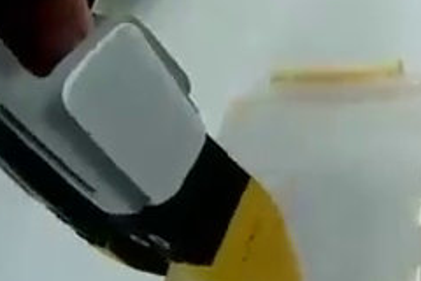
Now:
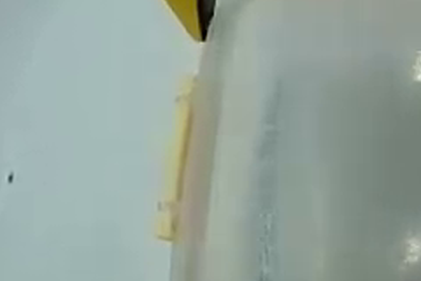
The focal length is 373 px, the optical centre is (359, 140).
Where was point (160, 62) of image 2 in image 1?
out of view
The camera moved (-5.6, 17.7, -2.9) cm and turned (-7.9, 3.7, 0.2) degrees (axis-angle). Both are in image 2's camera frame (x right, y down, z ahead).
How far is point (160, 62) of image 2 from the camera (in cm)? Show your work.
Match in image 1: out of view, so can't triangulate
Depth by eye ≈ 25.2 cm
